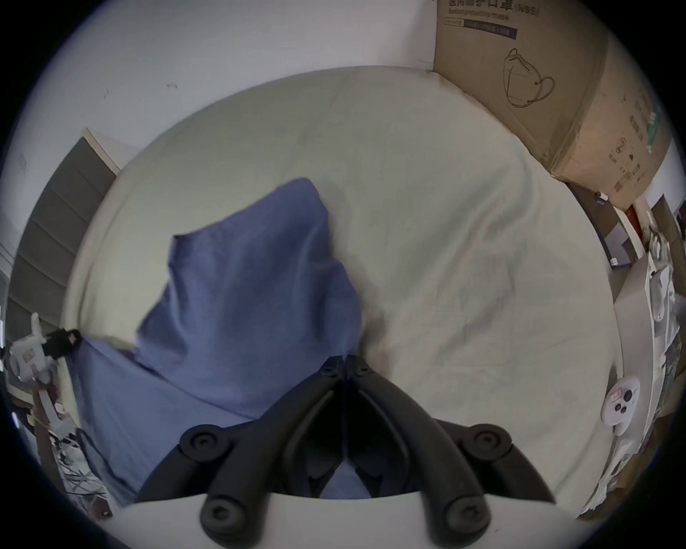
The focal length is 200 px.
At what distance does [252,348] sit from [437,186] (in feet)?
0.694

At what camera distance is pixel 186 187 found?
8.65 inches

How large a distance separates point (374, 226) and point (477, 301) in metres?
0.097

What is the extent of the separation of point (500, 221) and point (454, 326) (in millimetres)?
114

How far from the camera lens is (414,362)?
0.381 feet

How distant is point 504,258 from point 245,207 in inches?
9.39

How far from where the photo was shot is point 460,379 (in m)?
0.108

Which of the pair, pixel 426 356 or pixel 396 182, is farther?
pixel 396 182

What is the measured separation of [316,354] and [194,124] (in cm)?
67.6

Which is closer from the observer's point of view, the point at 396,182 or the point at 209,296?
the point at 209,296

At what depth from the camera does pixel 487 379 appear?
104 millimetres

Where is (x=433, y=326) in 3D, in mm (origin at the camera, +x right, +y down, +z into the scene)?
(60, 34, 123)

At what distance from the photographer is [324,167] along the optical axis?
7.49 inches

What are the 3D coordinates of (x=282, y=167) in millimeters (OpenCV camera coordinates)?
(-67, -118, 198)

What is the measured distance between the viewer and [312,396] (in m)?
0.068

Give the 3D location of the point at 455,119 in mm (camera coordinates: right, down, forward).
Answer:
(178, -247, 227)

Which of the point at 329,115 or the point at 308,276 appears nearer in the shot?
the point at 308,276

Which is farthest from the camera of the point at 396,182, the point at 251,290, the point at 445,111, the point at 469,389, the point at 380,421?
the point at 445,111

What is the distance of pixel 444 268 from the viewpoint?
137mm

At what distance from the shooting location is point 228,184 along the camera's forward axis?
20.1 cm

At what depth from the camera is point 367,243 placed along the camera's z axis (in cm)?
15.0

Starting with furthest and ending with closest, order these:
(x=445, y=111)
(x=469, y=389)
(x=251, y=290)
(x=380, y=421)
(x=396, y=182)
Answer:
(x=445, y=111), (x=396, y=182), (x=251, y=290), (x=469, y=389), (x=380, y=421)

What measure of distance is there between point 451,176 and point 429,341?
6.40 inches
